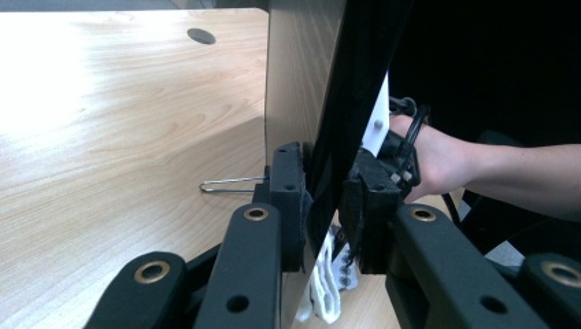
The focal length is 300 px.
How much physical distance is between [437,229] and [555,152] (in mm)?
365

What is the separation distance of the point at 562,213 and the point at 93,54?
60.9 cm

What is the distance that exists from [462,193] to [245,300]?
1.866ft

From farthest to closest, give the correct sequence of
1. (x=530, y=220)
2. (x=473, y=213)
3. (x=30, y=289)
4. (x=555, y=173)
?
1. (x=473, y=213)
2. (x=530, y=220)
3. (x=555, y=173)
4. (x=30, y=289)

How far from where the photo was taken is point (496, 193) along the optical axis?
12.71 inches

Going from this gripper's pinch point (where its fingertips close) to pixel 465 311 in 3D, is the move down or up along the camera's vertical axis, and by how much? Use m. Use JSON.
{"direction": "down", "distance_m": 0.021}

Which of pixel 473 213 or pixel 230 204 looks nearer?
pixel 230 204

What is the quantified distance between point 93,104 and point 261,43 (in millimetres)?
351

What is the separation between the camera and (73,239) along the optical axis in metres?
0.237

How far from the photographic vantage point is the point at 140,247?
0.254m

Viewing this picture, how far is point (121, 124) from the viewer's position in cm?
32.9

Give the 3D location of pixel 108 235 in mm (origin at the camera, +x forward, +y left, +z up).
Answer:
(250, 153, -60)

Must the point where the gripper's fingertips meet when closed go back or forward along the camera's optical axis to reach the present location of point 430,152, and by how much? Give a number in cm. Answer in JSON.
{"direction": "forward", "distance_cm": 15.7}

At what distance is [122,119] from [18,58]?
133 millimetres

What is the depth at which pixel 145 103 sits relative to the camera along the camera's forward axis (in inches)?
14.27

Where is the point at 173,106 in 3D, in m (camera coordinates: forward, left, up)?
(0.379, 0.150, 0.075)

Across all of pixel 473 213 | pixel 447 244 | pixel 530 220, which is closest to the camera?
pixel 447 244

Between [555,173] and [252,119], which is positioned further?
[252,119]

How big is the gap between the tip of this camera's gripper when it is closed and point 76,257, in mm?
224

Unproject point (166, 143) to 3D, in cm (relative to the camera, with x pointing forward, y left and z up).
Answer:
(33.6, 14.0, 2.4)

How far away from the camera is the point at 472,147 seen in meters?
0.295

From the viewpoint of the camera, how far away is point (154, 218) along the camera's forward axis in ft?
0.902

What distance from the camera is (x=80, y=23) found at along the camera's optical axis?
0.410 meters

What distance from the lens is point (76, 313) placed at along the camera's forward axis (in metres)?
0.208

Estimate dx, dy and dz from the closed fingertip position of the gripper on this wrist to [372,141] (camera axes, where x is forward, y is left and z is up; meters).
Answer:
(0.078, -0.042, 0.016)

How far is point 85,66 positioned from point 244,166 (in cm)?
23.0
